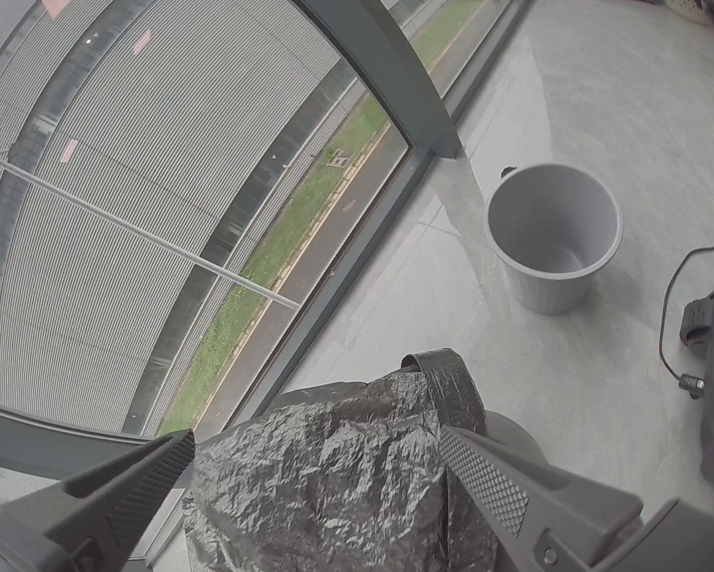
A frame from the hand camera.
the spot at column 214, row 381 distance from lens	74.0 centimetres
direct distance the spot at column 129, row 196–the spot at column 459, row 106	107.2 centimetres
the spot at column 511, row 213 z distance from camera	47.9 centimetres
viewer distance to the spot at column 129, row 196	41.5 centimetres
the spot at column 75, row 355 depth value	41.6 centimetres
